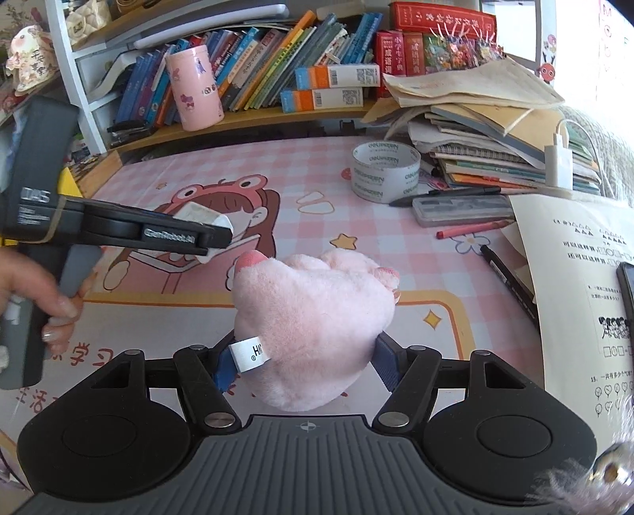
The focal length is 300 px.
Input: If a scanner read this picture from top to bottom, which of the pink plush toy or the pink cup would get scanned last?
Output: The pink plush toy.
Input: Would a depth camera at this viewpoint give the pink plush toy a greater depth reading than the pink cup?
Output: No.
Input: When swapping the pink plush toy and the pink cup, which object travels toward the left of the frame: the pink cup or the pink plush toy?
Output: The pink plush toy.
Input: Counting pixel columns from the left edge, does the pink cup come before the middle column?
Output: Yes.
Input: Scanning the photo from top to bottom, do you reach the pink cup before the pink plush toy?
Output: Yes.
